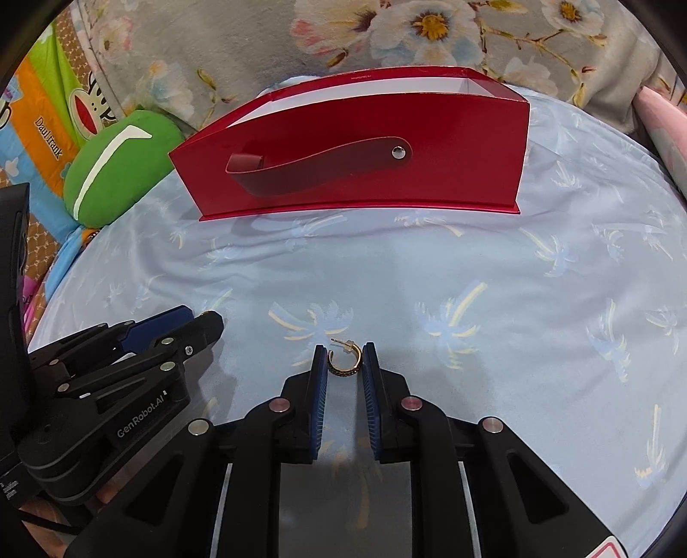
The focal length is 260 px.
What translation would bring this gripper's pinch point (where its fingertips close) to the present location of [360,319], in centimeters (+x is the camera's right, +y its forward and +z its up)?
(0.7, 1.6, 2.0)

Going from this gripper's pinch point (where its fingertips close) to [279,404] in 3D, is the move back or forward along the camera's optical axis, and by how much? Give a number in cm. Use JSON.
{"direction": "back", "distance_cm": 5.2}

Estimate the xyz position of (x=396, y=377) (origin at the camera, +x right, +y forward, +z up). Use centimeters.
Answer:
(1.9, 9.3, -3.3)

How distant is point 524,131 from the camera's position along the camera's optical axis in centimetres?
12.6

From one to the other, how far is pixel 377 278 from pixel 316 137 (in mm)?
114

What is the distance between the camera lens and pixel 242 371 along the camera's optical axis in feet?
0.452

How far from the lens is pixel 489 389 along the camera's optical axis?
0.345 ft

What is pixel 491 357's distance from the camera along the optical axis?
0.115 meters

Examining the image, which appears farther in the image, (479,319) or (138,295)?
(138,295)

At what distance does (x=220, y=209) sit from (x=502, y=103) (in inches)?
10.81

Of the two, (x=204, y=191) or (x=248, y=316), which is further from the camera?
(x=204, y=191)

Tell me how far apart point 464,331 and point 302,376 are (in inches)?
3.33

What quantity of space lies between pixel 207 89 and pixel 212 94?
0.068 feet

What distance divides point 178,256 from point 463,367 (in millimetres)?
266

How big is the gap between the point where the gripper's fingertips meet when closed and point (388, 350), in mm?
21

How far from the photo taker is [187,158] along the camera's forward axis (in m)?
0.206

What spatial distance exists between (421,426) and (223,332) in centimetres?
13.6

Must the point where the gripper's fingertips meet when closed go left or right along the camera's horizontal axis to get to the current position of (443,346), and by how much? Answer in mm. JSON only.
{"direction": "right", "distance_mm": 48}

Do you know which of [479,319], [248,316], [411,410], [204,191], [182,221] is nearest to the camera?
[411,410]

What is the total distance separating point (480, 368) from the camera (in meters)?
0.113

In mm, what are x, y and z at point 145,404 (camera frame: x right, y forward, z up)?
(-67, 65, -39)

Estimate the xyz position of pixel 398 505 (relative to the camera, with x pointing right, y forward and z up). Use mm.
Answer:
(22, 81, -90)

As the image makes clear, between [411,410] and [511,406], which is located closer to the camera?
[411,410]

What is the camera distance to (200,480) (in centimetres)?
4.6

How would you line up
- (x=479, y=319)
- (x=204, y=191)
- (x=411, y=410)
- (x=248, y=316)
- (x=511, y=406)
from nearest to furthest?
(x=411, y=410)
(x=511, y=406)
(x=479, y=319)
(x=248, y=316)
(x=204, y=191)

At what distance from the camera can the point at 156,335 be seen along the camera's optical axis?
136mm

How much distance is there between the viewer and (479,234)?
0.166 metres
